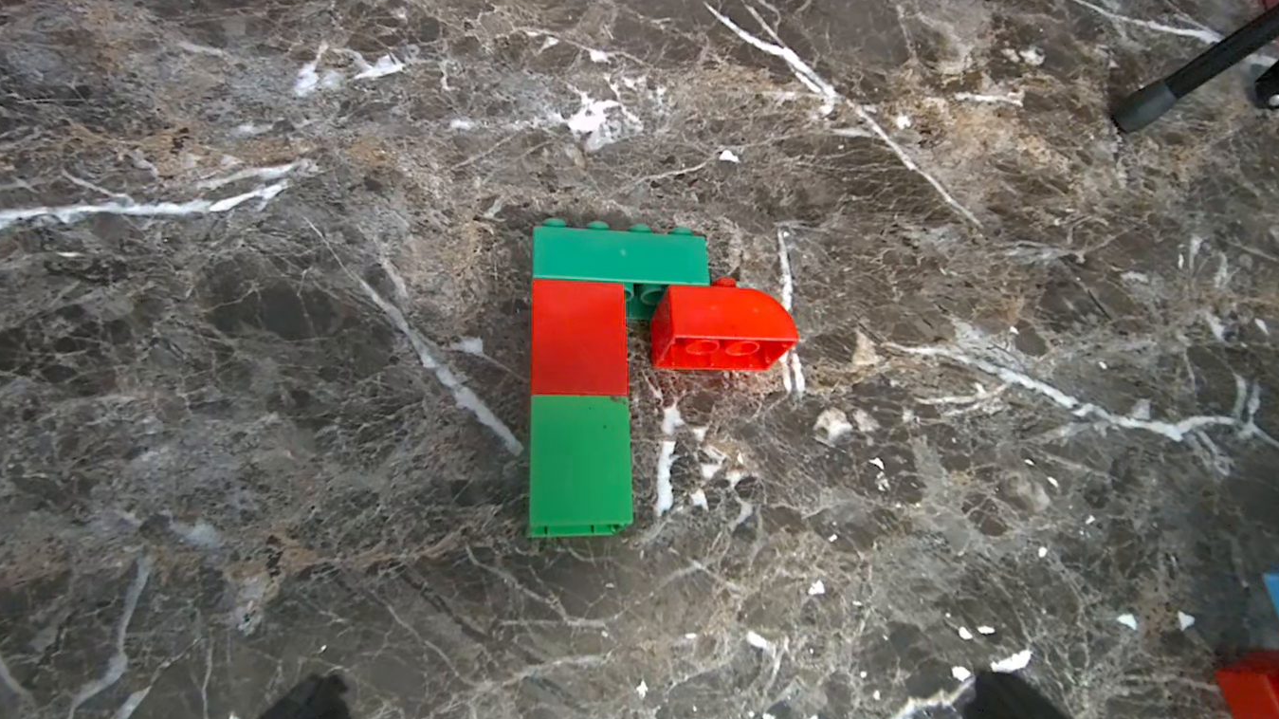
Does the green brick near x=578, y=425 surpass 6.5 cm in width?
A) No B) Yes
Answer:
A) No
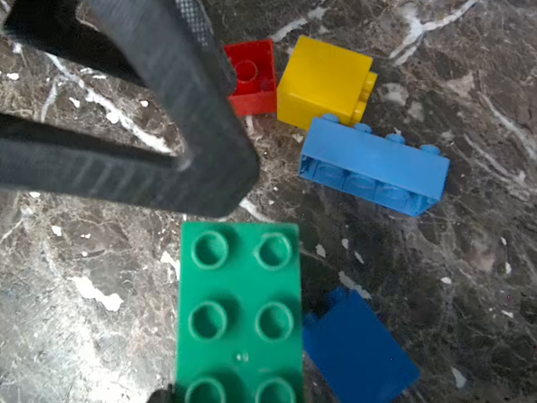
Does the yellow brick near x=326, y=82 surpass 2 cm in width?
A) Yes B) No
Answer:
A) Yes
